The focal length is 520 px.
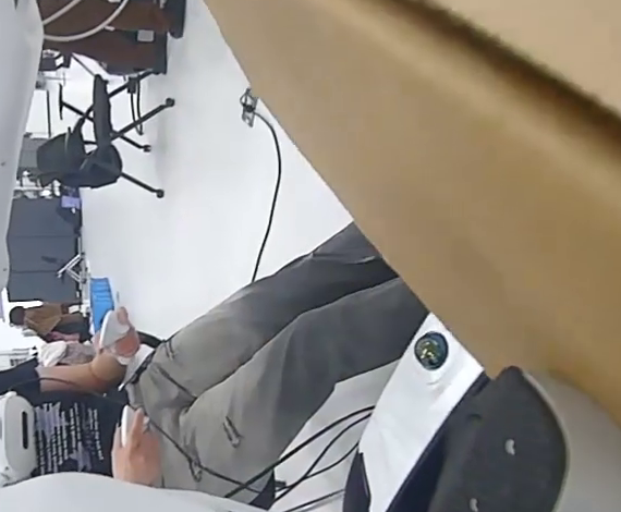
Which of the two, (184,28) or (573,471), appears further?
(184,28)

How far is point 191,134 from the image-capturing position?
2766 mm

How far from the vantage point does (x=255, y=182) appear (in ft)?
6.759

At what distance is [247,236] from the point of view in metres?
2.132

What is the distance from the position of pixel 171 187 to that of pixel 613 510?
10.455 ft

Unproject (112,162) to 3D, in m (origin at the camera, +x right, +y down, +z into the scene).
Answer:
(-1.168, -0.552, 3.033)

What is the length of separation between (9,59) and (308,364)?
597 millimetres

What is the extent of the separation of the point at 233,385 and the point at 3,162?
1.821ft

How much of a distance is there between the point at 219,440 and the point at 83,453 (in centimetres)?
28.8

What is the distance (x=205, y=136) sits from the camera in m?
2.585

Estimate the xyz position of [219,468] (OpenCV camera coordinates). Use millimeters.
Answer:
(-163, 374, 865)

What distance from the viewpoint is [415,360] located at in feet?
2.296

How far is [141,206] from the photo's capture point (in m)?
3.748

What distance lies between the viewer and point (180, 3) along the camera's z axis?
8.939ft

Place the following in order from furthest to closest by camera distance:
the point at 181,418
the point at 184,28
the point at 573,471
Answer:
the point at 184,28
the point at 181,418
the point at 573,471

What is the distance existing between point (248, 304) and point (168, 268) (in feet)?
7.784

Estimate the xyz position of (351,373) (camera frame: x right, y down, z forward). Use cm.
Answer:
(6.3, 19.2, 85.9)

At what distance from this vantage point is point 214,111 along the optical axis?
2.474 meters

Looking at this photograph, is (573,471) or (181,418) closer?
(573,471)

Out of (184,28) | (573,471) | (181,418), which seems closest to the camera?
(573,471)

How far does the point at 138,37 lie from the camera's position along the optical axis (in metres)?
2.820

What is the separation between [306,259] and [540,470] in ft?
2.913

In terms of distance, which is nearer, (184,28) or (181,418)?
(181,418)
